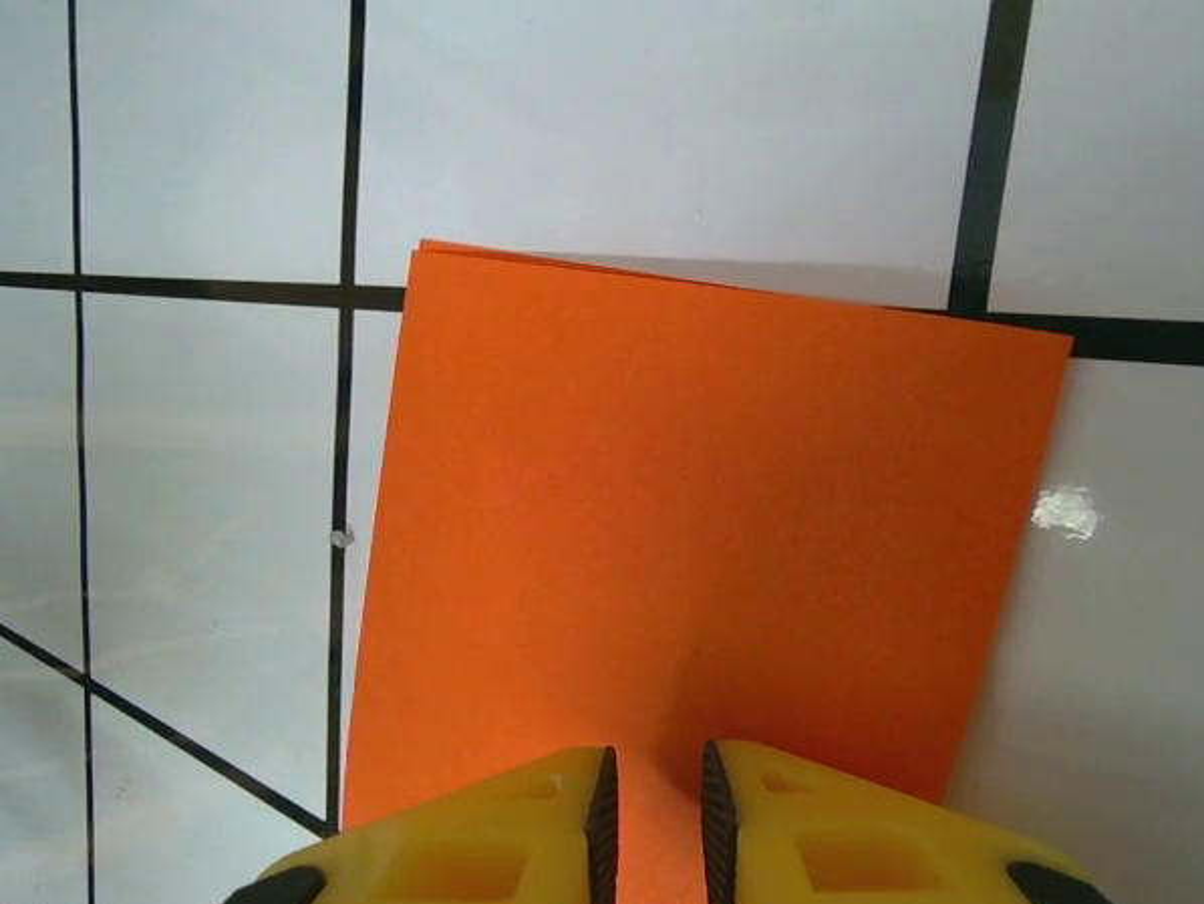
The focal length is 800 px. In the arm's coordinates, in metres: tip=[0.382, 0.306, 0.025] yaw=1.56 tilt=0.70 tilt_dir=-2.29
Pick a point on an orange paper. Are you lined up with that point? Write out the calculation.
Orange paper: at (687, 512)
Going straight down, the gripper lands at: (703, 758)
Offset right in the picture ≈ -0.001 m
Offset up in the picture ≈ 0.032 m
Picture right, in the arm's axes = (cos(yaw), sin(yaw)) = (cos(1.56), sin(1.56)) = (0.011, 1.000)
Picture up, in the arm's axes = (-sin(yaw), cos(yaw)) = (-1.000, 0.011)
Move = offset right × picture right + offset up × picture up = -0.001 × (0.011, 1.000) + 0.032 × (-1.000, 0.011) = (-0.032, -0.001) m
New position = tip + move = (0.382, 0.306) + (-0.032, -0.001) = (0.350, 0.305) m
Length of the move = √((-0.032)² + (-0.001)²) = 0.032 m
Lined up (within 0.02 m)? 0.032 ≥ 0.02, so no
